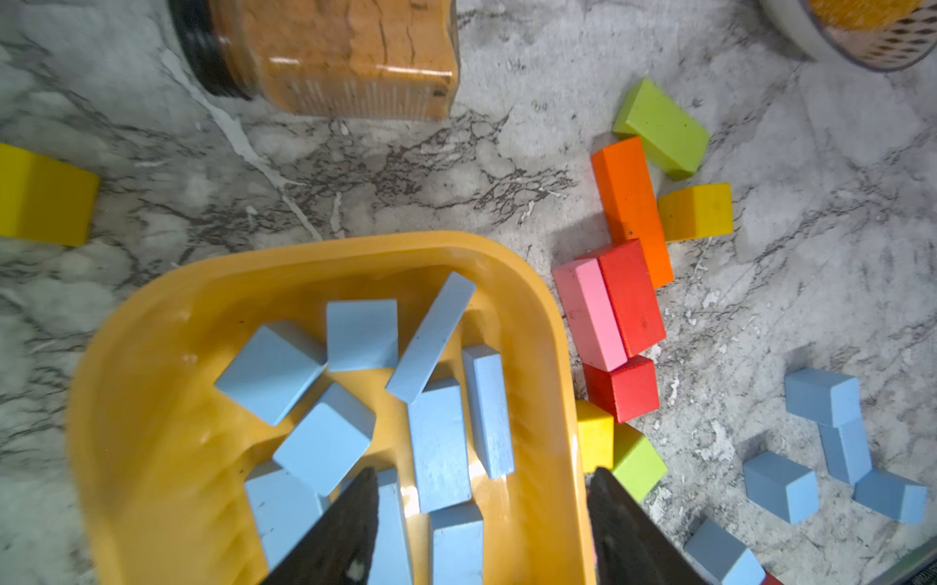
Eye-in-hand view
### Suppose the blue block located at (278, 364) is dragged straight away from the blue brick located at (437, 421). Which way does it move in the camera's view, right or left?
left

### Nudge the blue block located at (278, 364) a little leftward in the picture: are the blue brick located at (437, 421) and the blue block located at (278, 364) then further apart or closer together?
further apart

